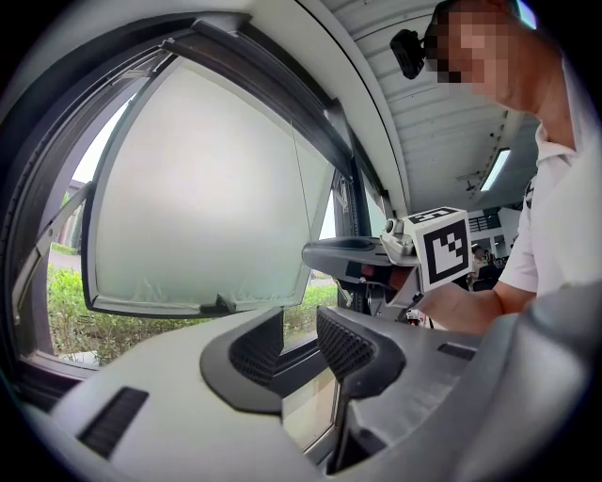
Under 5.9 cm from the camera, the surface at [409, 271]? no
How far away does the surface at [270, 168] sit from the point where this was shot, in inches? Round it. It's roughly 19 in from the lens.
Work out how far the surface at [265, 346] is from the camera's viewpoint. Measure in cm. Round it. Close to 8 cm.
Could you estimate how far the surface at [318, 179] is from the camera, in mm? 683 mm from the camera.
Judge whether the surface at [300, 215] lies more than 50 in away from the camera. no
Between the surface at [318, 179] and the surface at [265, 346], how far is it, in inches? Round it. It's about 28 in.
